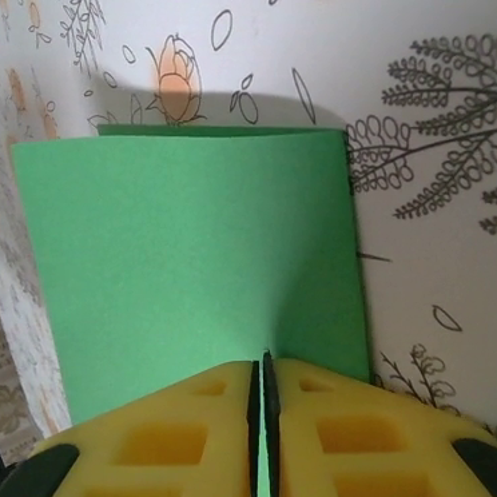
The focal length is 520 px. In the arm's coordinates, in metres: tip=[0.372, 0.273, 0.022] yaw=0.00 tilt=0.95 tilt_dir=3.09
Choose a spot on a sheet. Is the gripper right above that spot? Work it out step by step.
Sheet: pixel (186, 253)
Going straight down, the gripper lands at: (299, 362)
Gap right in the picture ≈ -0.021 m
Gap up in the picture ≈ 0.018 m
Picture right, in the arm's axes = (cos(yaw), sin(yaw)) = (cos(0.00), sin(0.00)) = (1.000, 0.000)
Picture up, in the arm's axes = (-sin(yaw), cos(yaw)) = (0.000, 1.000)
Move = gap right * picture right + gap up * picture up = -0.021 * (1.000, 0.000) + 0.018 * (0.000, 1.000) = (-0.021, 0.018) m
Target = tip + move = (0.372, 0.273) + (-0.021, 0.018) = (0.351, 0.291) m
Distance to move = sqrt((-0.021)^2 + 0.018^2) = 0.028 m
Lined up (within 0.02 m)? 0.028 >= 0.02, so no
